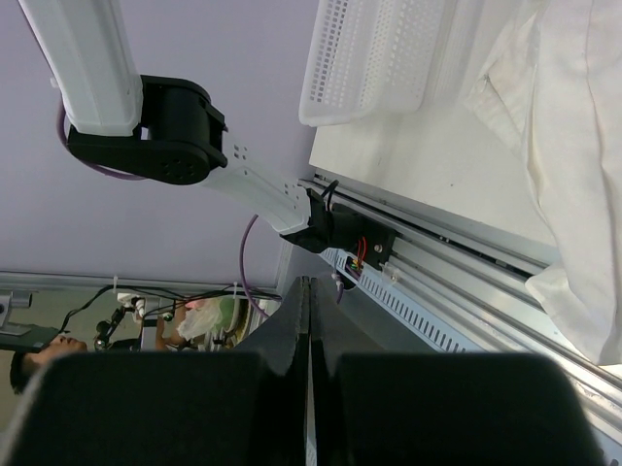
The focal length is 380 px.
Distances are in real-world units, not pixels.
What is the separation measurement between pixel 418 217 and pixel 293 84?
18.80 inches

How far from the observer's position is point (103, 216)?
76.9 centimetres

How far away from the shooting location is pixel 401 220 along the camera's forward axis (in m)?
0.59

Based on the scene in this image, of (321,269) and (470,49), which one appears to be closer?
(470,49)

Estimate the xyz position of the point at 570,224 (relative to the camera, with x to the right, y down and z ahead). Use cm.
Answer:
(20.3, -1.0, 30.0)

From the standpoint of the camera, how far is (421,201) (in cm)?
54.3

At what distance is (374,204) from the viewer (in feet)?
2.14

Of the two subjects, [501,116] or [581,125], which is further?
[501,116]

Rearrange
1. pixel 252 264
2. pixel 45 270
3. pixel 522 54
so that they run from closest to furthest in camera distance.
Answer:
pixel 522 54
pixel 45 270
pixel 252 264

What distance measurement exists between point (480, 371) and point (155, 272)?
2.945 feet

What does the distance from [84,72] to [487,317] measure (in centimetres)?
44.7

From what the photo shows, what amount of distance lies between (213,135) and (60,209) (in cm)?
50.2

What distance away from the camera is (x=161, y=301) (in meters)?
0.86

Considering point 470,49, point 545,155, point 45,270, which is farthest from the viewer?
point 45,270

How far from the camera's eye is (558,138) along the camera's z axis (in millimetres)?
303

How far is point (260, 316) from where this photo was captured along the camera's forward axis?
1040 mm

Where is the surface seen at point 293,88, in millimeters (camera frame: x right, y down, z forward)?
(-49, -335, 856)

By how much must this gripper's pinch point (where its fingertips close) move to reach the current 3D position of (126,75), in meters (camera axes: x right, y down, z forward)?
(-0.147, -0.147, 0.149)

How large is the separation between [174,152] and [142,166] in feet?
0.13

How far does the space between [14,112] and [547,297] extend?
0.85 m

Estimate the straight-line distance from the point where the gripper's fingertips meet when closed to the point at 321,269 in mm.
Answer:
634

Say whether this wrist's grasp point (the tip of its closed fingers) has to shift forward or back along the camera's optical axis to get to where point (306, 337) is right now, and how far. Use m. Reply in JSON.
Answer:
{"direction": "back", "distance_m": 0.061}

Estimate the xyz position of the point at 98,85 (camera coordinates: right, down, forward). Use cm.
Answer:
(-16.7, -11.7, 29.0)

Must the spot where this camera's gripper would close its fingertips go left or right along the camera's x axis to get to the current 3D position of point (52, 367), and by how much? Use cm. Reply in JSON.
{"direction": "left", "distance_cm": 2.2}

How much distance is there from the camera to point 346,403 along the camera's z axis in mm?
34

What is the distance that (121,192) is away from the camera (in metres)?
0.77
